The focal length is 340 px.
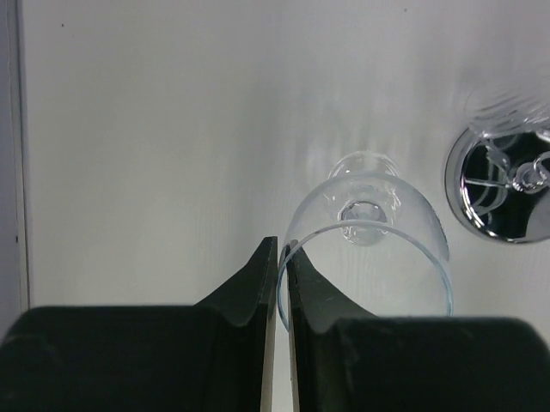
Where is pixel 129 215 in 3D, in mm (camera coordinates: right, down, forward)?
(-177, 10, 394)

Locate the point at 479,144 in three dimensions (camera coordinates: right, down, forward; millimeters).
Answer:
(206, -64, 343)

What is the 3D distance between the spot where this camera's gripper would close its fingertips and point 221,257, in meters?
0.256

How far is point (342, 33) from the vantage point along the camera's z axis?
0.349 meters

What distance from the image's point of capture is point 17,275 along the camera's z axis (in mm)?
422

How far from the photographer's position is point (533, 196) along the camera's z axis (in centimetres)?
34.4

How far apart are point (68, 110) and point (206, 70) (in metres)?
0.168

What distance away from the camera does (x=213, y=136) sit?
0.373m

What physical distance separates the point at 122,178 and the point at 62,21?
0.184m

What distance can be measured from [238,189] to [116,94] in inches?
6.83

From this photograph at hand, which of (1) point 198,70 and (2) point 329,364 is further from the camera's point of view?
(1) point 198,70

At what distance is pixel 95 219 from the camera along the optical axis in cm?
39.8

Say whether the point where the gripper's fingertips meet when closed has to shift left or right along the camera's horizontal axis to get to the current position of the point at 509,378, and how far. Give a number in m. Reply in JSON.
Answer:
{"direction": "right", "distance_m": 0.019}

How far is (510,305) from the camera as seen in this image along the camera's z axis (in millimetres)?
375

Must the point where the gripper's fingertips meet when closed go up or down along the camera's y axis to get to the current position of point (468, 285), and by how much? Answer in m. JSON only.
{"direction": "down", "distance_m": 0.070}

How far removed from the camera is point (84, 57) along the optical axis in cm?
37.1

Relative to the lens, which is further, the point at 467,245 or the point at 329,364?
the point at 467,245

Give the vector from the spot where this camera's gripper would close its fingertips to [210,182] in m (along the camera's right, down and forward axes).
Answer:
(-0.078, -0.047, 0.232)

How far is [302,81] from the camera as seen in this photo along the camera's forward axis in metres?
0.358

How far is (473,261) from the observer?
0.372m

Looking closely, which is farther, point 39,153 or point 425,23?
point 39,153

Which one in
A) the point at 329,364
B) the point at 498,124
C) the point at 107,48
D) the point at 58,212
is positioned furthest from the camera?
the point at 58,212

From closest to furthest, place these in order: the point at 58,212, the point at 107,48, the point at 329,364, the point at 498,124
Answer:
the point at 329,364
the point at 498,124
the point at 107,48
the point at 58,212

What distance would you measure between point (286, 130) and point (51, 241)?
0.315 m

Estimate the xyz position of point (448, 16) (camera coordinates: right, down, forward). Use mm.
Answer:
(173, -194, 339)

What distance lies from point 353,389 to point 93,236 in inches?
17.25

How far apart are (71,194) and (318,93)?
12.20 inches
